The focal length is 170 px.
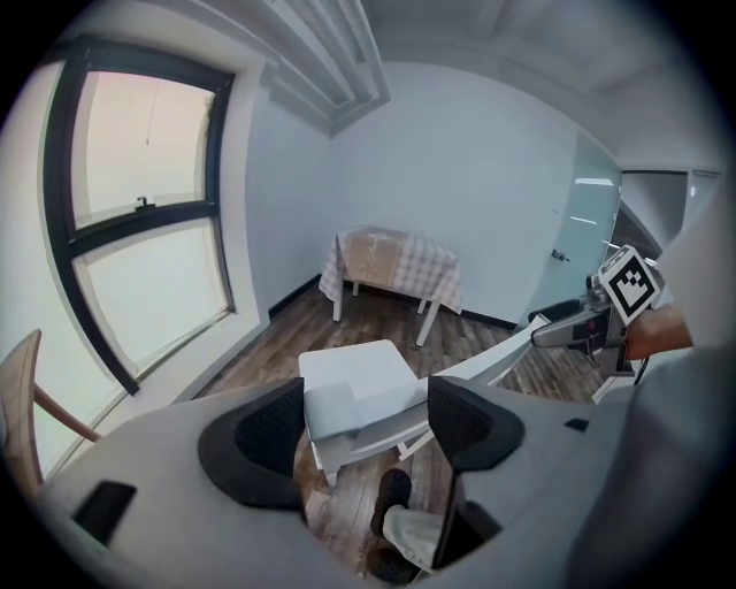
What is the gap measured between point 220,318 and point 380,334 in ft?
4.163

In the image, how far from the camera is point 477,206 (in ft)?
4.457

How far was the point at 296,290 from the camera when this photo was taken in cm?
158.1

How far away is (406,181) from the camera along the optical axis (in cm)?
140.9

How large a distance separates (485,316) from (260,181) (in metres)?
2.385

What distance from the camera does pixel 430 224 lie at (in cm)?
153.2

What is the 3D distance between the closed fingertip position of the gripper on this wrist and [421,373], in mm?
1161

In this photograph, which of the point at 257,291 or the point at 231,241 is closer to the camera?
the point at 231,241

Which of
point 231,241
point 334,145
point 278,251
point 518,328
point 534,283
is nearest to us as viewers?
point 231,241

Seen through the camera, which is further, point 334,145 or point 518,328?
point 518,328

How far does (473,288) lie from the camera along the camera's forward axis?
5.537ft

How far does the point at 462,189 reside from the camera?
4.350ft

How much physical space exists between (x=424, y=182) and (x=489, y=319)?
162.2 centimetres

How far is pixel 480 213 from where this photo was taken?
4.521 feet

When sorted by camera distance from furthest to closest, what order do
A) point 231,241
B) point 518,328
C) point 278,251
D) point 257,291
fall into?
point 518,328, point 278,251, point 257,291, point 231,241

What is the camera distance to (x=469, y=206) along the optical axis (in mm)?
1377

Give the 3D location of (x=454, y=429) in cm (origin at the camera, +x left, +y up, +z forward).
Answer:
(-3.7, -6.1, 6.2)

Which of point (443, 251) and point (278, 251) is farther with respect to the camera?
point (278, 251)

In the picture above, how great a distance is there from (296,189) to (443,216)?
4.250 ft

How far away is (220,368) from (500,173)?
2.627m

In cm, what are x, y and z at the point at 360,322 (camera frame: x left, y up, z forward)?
(10.1, -24.4, 149.1)

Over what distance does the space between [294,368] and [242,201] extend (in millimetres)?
1026

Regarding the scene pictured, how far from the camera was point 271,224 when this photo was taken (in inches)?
41.68

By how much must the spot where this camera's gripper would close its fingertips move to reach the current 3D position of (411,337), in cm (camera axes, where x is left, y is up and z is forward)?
(-32.2, -31.2, 132.1)

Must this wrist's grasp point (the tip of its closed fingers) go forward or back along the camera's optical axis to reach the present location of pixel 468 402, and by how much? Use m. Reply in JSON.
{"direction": "back", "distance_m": 0.053}

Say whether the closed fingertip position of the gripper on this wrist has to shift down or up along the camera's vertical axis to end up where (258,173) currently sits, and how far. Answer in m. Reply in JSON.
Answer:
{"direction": "up", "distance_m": 0.747}

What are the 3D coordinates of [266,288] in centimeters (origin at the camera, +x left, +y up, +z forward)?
(78.4, 4.8, 116.9)
